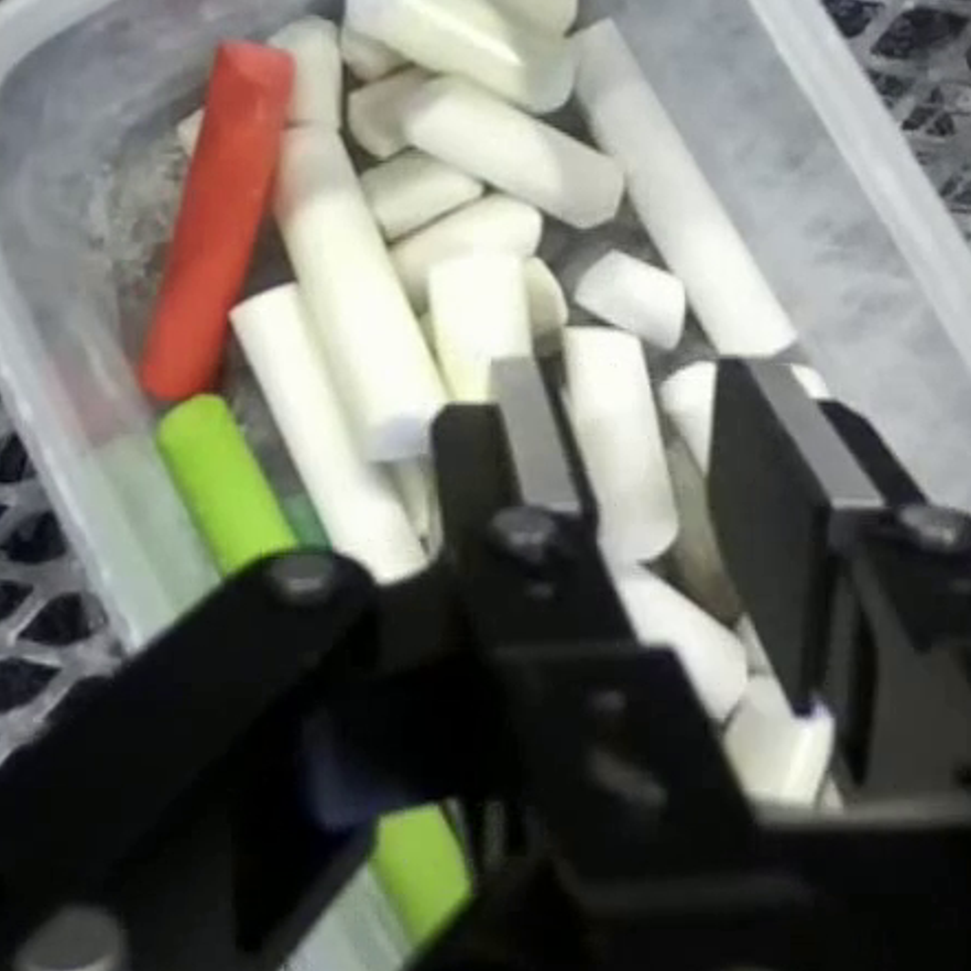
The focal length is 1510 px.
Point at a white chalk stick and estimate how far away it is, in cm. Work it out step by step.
Location: (470, 131)
Edges: (411, 99), (619, 204)
Size in the image = sqrt((619 - 411)**2 + (204 - 99)**2) = 233 px
True size ~ 2.9 cm
Depth = focal length * true size / size in the image = 1510 * 2.9 / 233 = 18.8 cm
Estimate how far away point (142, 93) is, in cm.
17.9
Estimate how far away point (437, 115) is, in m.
0.18
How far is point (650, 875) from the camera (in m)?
0.08
